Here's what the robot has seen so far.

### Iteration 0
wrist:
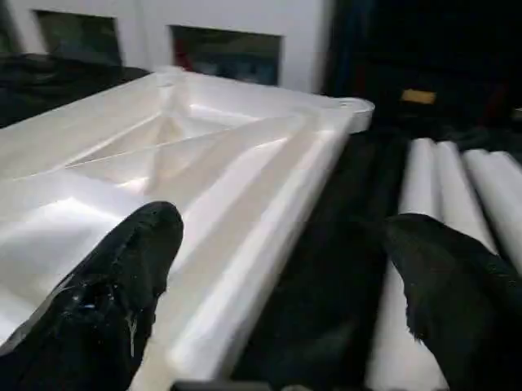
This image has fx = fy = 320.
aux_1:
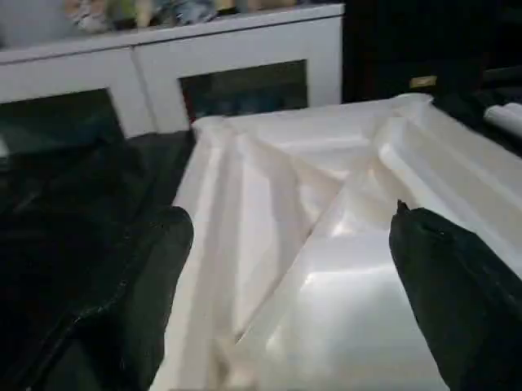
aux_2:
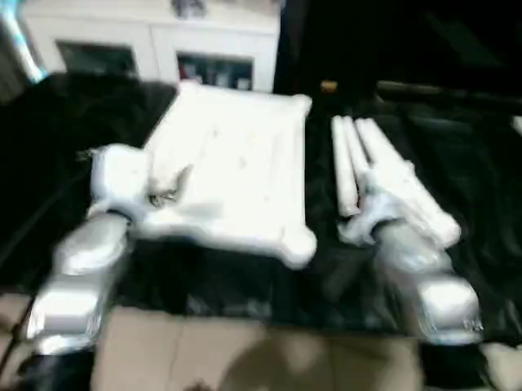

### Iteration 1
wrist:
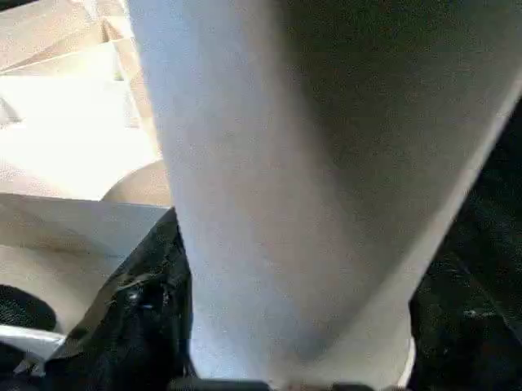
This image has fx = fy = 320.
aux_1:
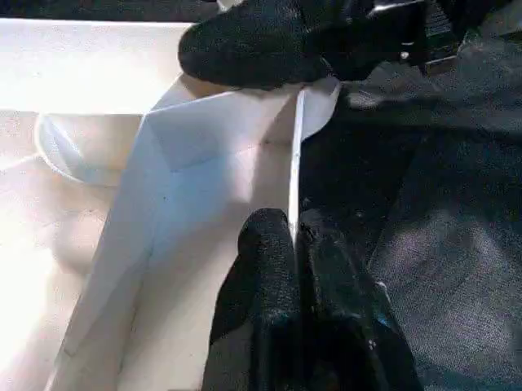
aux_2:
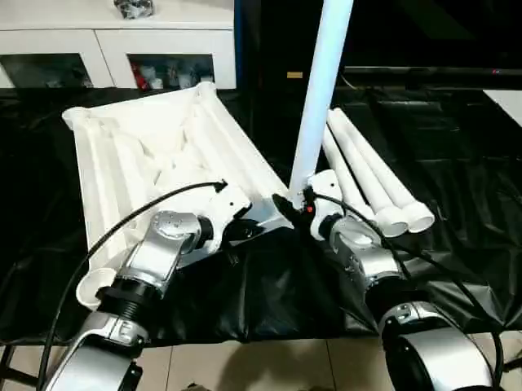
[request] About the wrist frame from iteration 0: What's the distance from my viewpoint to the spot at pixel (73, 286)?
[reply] Somewhere near 2 in.
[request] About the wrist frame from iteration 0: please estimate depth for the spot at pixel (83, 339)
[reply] Estimated at 2 in.
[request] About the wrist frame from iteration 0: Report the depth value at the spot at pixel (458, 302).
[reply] 3 in, roughly.
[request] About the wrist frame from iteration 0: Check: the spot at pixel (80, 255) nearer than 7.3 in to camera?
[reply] no
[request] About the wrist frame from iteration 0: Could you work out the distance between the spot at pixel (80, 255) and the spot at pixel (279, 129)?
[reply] About 11 in, straight-line.
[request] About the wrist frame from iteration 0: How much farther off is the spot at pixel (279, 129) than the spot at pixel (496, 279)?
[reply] Around 15 in deeper.
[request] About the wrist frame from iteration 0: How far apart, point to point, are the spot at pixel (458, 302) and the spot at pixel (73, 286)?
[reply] They're about 3 in apart.
